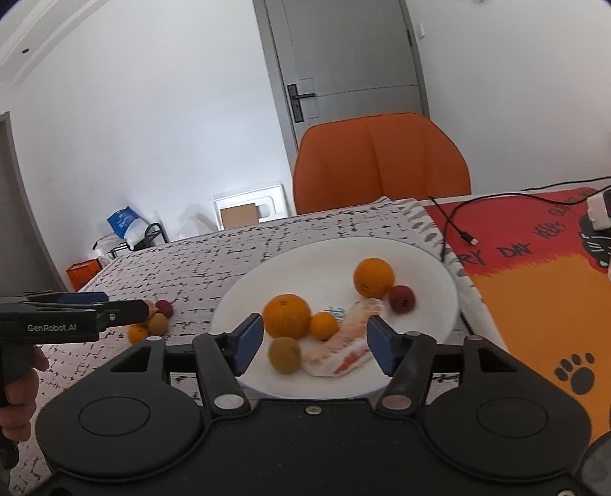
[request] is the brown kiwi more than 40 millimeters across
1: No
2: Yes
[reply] 1
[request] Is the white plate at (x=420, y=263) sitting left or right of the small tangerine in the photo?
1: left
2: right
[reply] 2
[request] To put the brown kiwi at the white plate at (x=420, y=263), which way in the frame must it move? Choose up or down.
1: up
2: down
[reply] 1
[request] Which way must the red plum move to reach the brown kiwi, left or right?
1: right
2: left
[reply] 2
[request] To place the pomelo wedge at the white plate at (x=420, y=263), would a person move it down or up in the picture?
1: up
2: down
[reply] 1
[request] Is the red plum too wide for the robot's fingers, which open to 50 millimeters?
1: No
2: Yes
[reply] 1
